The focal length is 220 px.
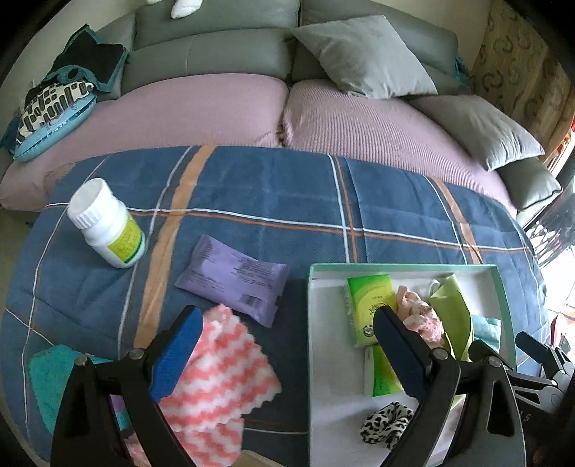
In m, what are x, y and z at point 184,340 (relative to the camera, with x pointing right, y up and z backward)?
(-0.046, -0.042, -0.087)

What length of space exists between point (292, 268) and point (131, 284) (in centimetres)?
17.6

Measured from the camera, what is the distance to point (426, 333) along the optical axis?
13.9cm

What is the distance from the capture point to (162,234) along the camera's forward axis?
0.226 meters

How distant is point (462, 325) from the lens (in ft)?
0.519

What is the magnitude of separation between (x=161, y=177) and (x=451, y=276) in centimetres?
41.0

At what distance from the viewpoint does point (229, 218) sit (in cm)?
24.2

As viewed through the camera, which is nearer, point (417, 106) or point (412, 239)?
point (412, 239)

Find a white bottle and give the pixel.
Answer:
(106, 223)

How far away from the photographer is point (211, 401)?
13.0cm

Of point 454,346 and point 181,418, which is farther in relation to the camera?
point 454,346

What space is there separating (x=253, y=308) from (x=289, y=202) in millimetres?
137

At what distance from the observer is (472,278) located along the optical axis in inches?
8.87

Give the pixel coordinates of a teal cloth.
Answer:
[50,377]

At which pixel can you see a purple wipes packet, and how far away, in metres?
[234,280], 0.198 metres

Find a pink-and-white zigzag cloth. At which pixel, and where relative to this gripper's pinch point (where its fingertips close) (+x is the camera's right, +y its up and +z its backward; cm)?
(219, 374), offset (-5.4, -6.9, -2.3)

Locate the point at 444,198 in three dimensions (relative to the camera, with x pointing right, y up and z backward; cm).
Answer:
(28.1, 8.6, -31.3)

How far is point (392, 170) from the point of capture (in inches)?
13.04

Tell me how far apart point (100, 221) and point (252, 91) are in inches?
21.34

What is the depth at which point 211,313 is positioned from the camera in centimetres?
17.0
